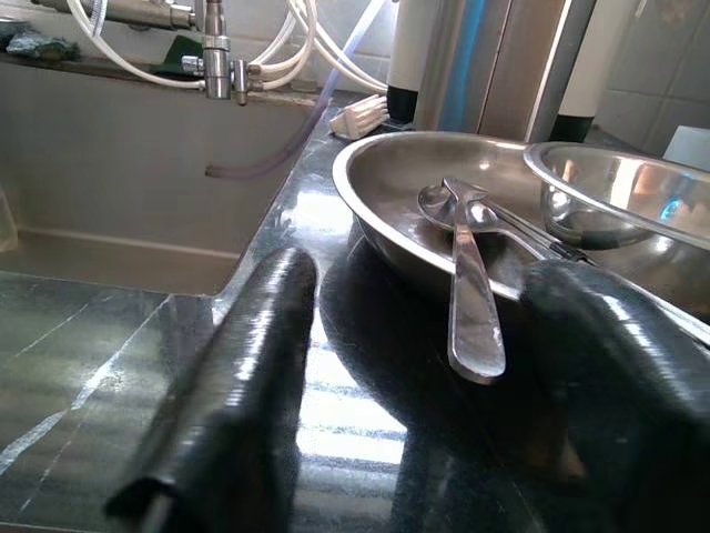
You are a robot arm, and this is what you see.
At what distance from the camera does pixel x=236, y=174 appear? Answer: Roughly 569 millimeters
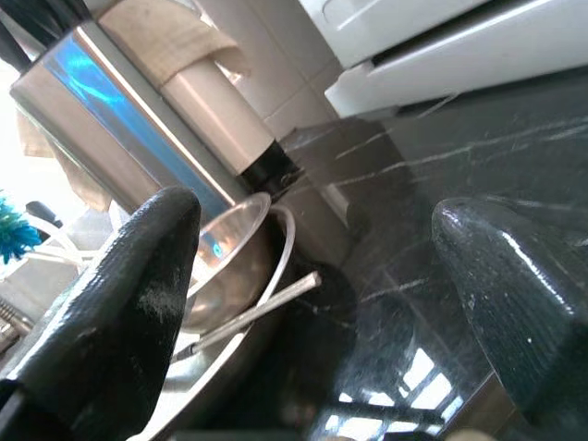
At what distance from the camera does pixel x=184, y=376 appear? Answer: Roughly 207 millimeters
